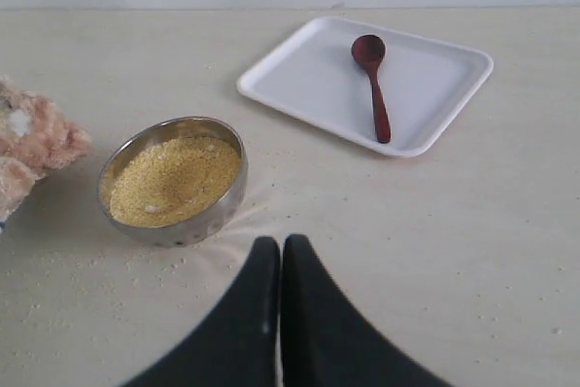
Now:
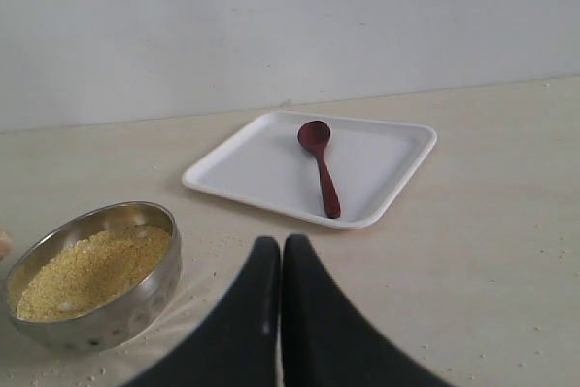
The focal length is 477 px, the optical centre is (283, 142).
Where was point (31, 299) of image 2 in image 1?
[120, 198]
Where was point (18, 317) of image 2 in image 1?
[113, 216]
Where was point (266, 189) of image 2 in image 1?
[319, 104]
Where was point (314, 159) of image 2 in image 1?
[367, 78]
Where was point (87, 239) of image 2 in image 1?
[161, 145]
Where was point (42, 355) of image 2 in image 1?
[128, 241]
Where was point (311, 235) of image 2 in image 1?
[361, 158]
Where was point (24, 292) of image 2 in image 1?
[113, 191]
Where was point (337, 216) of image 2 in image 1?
[387, 141]
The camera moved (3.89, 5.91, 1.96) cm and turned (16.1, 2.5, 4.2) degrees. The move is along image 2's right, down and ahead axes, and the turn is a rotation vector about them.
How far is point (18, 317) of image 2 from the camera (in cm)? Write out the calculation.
Match in image 1: (113, 216)
Lens distortion: small
With the camera's turn undone = (113, 216) rotated by (-16.1, -2.5, -4.2) degrees = (83, 381)
Parallax in x = 83 - 18 = 65 px
Pixels from centre = 83 - 283 = -200 px
Depth = (focal length * move right - pixels from centre * move ahead) / parallax = (477 * 3.89 - (-200) * 1.96) / 65 = (1855.53 - (-392)) / 65 = 2247.53 / 65 = 34.6 cm
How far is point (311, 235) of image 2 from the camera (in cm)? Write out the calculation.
Match in image 1: (361, 158)
Lens distortion: small
With the camera's turn undone = (361, 158) rotated by (-16.1, -2.5, -4.2) degrees = (349, 291)
Parallax in y = 291 - 235 = 56 px
Pixels from centre = 291 - 142 = 149 px
Depth = (focal length * move down - pixels from centre * move ahead) / parallax = (477 * 5.91 - 149 * 1.96) / 56 = (2819.07 - 292.04) / 56 = 2527.03 / 56 = 45.1 cm
